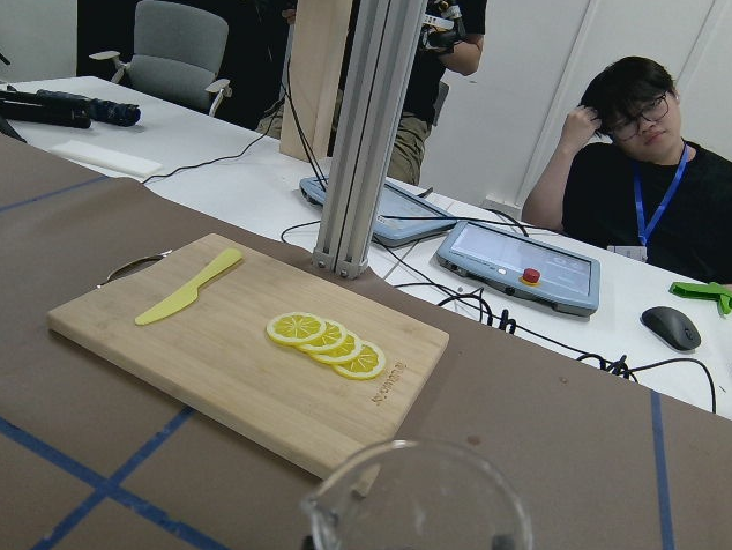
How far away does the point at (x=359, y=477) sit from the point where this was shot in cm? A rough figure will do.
42 cm
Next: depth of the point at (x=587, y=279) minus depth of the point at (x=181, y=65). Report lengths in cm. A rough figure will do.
-155 cm
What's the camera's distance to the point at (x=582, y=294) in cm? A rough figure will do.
95 cm
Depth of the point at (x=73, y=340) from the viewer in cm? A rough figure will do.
49 cm
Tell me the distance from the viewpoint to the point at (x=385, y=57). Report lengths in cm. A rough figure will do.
55 cm
